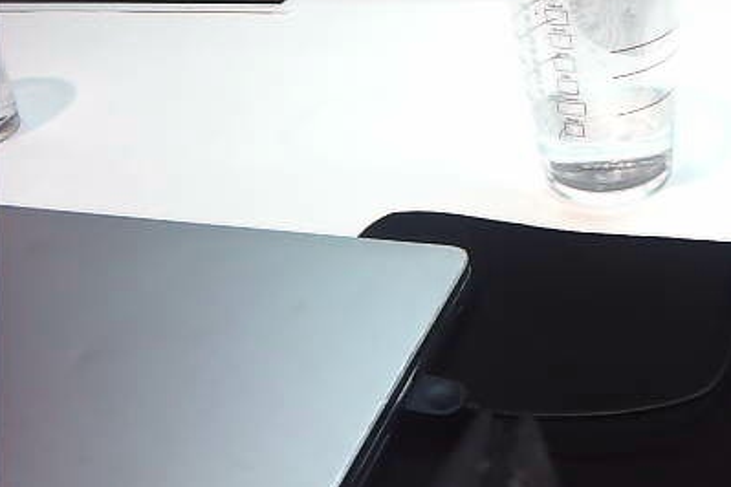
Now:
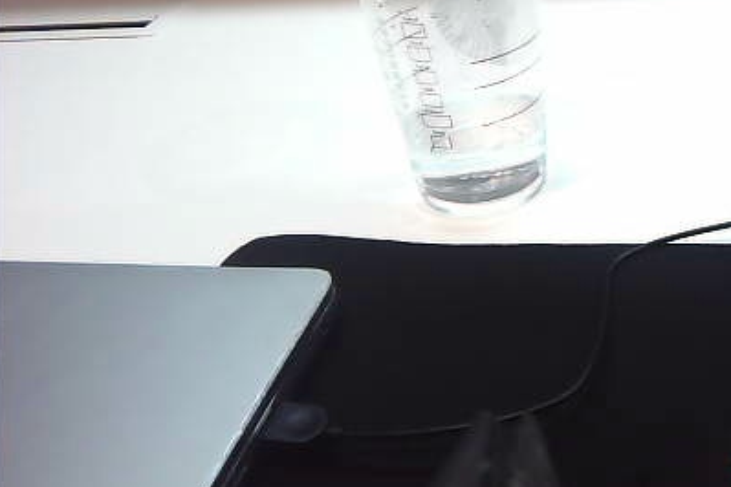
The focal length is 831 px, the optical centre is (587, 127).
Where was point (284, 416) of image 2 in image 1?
[425, 388]
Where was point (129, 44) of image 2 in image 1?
[264, 20]
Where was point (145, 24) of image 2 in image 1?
[280, 1]
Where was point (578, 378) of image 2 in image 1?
[711, 375]
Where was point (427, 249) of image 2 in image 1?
[556, 235]
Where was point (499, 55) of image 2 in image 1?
[637, 46]
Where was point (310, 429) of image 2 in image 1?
[450, 403]
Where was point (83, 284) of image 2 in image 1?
[234, 246]
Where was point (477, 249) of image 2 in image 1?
[605, 238]
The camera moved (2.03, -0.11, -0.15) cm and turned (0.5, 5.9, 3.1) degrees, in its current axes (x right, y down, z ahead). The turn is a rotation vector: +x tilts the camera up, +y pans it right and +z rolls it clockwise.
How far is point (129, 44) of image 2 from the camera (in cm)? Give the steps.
Same point in image 1: (264, 20)
Lens distortion: small
Corrected for the turn = (264, 20) rotated by (-0.5, -5.9, -3.1) degrees = (156, 43)
Disparity in x = 156 − 129 = 27 px
Pixels from centre = 156 − 587 = -431 px
Depth = (focal length × move right − pixels from centre × move ahead) / disparity = (831 × 2.03 − (-431) × (-0.15)) / 27 = (1686.93 − 64.65) / 27 = 1622.28 / 27 = 60.1 cm
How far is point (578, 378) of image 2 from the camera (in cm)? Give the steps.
Same point in image 1: (711, 375)
Lens distortion: small
Corrected for the turn = (711, 375) rotated by (-0.5, -5.9, -3.1) degrees = (638, 375)
Disparity in x = 638 − 578 = 60 px
Pixels from centre = 638 − 587 = 51 px
Depth = (focal length × move right − pixels from centre × move ahead) / disparity = (831 × 2.03 − 51 × (-0.15)) / 60 = (1686.93 − (-7.65)) / 60 = 1694.58 / 60 = 28.2 cm
